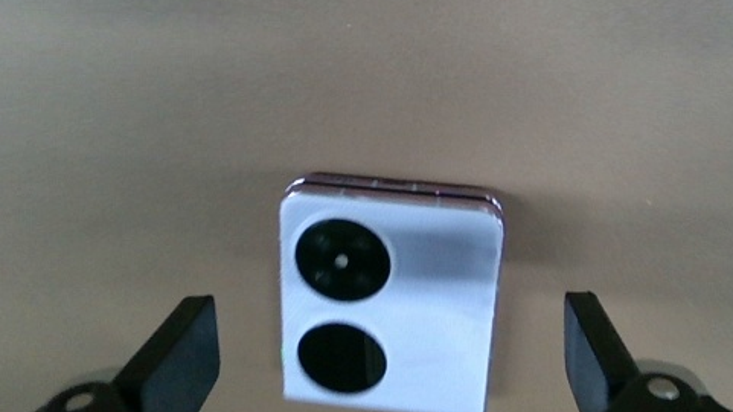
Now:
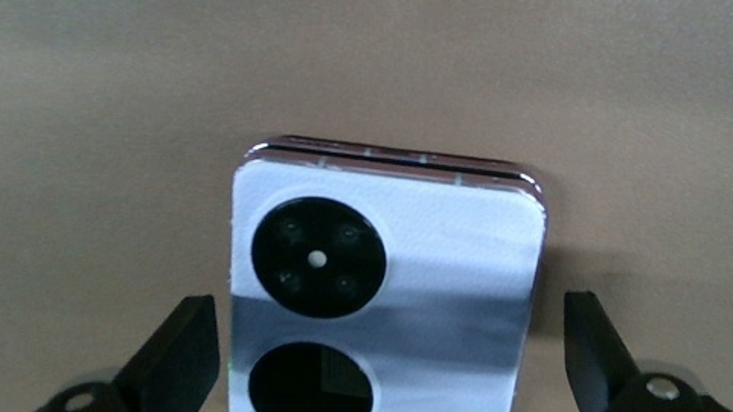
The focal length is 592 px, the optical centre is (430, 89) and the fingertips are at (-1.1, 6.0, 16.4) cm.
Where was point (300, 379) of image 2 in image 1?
[334, 347]
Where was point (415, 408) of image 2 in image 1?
[417, 367]
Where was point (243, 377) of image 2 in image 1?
[292, 347]
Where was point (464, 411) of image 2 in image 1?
[453, 370]
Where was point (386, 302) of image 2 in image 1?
[392, 291]
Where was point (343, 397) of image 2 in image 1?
[365, 359]
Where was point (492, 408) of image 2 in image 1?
[474, 367]
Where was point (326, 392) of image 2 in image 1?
[353, 356]
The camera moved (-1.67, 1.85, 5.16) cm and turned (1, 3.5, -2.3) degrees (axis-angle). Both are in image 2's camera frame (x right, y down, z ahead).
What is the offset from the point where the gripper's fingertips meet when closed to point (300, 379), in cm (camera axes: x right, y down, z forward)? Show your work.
In image 1: (334, 347)
Lens distortion: small
With the camera's turn undone = (334, 347) rotated by (-1, -3.5, 2.3) degrees = (285, 358)
Parallax in y = 358 - 379 = -21 px
Pixels from centre = 358 - 89 = 269 px
Depth = (focal length * move down - pixels from centre * move ahead) / parallax = (592 * 1.85 - 269 * 5.16) / (-21) = (1095.2 - 1388.04) / (-21) = -292.84 / (-21) = 13.9 cm
Right of the camera = (x - centre x) * depth / focal length = (300 - 430) * 13.9 / 592 = -3.1 cm
Down from the camera = (y - centre y) * depth / focal length = (379 - 89) * 13.9 / 592 = 6.8 cm
Offset = (right, down, depth) - fingertips = (-3.1, 6.8, 13.9) - (-1.1, 6.0, 16.4) = (-2.0, 0.8, -2.5) cm
Between the fingers? maybe
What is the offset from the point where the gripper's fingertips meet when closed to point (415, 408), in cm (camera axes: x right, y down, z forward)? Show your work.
In image 1: (417, 367)
Lens distortion: small
With the camera's turn undone = (417, 367) rotated by (-1, -3.5, 2.3) degrees = (369, 379)
Parallax in x = 369 - 415 = -46 px
Pixels from centre = 369 - 430 = -61 px
Depth = (focal length * move right - pixels from centre * move ahead) / parallax = (592 * (-1.67) - (-61) * 5.16) / (-46) = (-988.64 - (-314.76)) / (-46) = -673.88 / (-46) = 14.6 cm
Right of the camera = (x - centre x) * depth / focal length = (415 - 430) * 14.6 / 592 = -0.4 cm
Down from the camera = (y - centre y) * depth / focal length = (408 - 89) * 14.6 / 592 = 7.9 cm
Offset = (right, down, depth) - fingertips = (-0.4, 7.9, 14.6) - (-1.1, 6.0, 16.4) = (0.7, 1.9, -1.8) cm
Between the fingers? no
